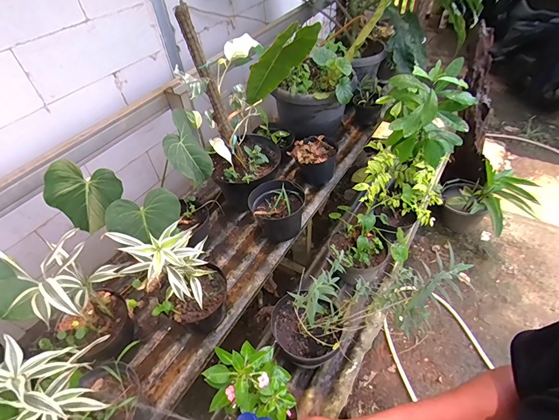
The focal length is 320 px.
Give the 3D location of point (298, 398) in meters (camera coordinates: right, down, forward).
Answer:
(0.064, 0.624, 1.059)

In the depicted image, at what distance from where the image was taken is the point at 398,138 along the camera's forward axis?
1350mm

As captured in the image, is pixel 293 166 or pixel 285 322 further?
pixel 293 166

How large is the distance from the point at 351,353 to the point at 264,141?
836mm

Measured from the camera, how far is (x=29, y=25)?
3.513 ft

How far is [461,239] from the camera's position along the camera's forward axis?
206.3cm

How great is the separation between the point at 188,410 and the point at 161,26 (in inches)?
68.19

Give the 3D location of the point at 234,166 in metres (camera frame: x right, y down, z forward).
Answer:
(-0.161, -0.157, 1.145)

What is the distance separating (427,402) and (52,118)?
1.46 meters

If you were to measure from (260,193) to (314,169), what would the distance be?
0.31 m

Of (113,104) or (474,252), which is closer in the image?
(113,104)

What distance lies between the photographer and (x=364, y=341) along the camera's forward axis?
1.16m

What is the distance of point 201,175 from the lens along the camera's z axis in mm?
933

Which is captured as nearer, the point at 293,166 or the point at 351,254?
the point at 351,254

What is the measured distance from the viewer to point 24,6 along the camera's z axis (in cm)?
104.3

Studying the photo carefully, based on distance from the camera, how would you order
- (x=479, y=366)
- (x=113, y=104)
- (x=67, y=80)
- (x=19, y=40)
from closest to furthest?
(x=19, y=40)
(x=67, y=80)
(x=113, y=104)
(x=479, y=366)

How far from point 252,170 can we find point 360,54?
2.851 feet

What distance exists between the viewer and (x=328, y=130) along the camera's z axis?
144.9 centimetres

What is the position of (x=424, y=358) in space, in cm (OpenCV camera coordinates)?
(71.5, 73.2, 157.1)

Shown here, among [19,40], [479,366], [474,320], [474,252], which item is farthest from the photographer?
[474,252]

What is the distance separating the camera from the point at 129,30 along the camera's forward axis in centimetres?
134.7

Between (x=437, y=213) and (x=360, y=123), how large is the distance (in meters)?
0.85

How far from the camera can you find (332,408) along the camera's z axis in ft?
3.35
